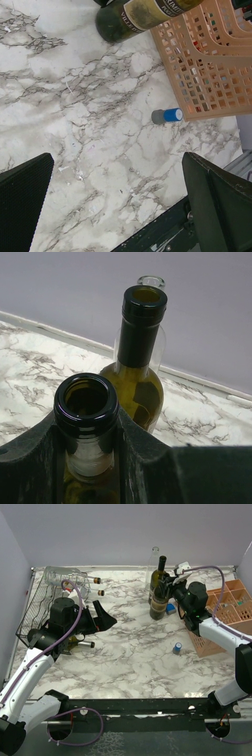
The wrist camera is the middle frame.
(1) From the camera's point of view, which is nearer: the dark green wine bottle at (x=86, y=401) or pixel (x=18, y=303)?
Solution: The dark green wine bottle at (x=86, y=401)
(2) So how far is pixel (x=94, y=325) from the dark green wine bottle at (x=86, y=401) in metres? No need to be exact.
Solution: 0.45 m
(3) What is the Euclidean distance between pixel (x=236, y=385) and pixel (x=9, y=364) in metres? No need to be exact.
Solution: 0.49 m
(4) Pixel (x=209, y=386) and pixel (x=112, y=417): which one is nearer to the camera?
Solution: Pixel (x=112, y=417)
